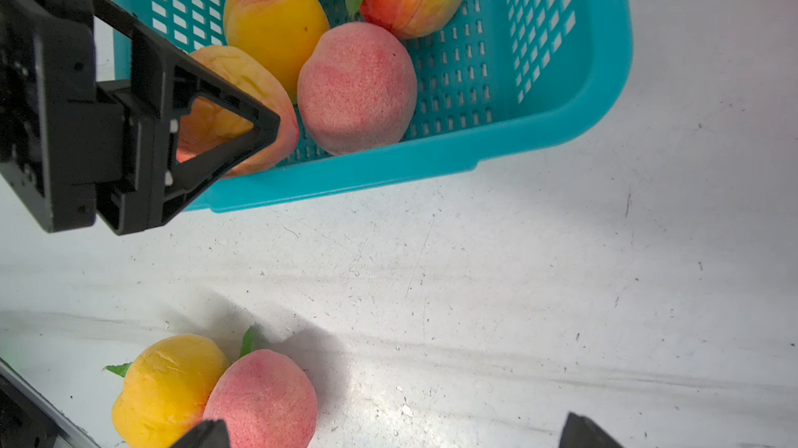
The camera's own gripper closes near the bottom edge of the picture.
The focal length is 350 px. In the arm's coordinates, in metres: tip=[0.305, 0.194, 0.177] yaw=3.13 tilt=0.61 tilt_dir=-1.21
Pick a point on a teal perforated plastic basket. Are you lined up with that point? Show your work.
Teal perforated plastic basket: pixel (523, 70)
Where the gripper would land, going straight down: (450, 342)
Gap right in the image ≈ 0.050 m
Gap up in the image ≈ 0.166 m
Image right, in the arm's axes = (cos(yaw), sin(yaw)) = (cos(3.13), sin(3.13)) = (-1.000, 0.012)
Image up, in the arm's axes = (-sin(yaw), cos(yaw)) = (-0.012, -1.000)
Move = gap right × image right + gap up × image up = 0.050 × (-1.000, 0.012) + 0.166 × (-0.012, -1.000) = (-0.052, -0.165) m
Target = tip + move = (0.305, 0.194) + (-0.052, -0.165) = (0.253, 0.029) m
Distance to move = √((-0.052)² + (-0.165)²) = 0.173 m
Lined up (within 0.02 m)? 0.173 ≥ 0.02, so no
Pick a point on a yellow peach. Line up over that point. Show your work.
Yellow peach: pixel (274, 14)
Where the gripper would land, going straight down: (450, 342)
Gap right in the image ≈ -0.101 m
Gap up in the image ≈ 0.196 m
Image right, in the arm's axes = (cos(yaw), sin(yaw)) = (cos(3.13), sin(3.13)) = (-1.000, 0.012)
Image up, in the arm's axes = (-sin(yaw), cos(yaw)) = (-0.012, -1.000)
Move = gap right × image right + gap up × image up = -0.101 × (-1.000, 0.012) + 0.196 × (-0.012, -1.000) = (0.099, -0.197) m
Target = tip + move = (0.305, 0.194) + (0.099, -0.197) = (0.404, -0.003) m
Distance to move = √(0.099² + (-0.197)²) = 0.220 m
Lined up already (within 0.02 m)? 0.220 ≥ 0.02, so no
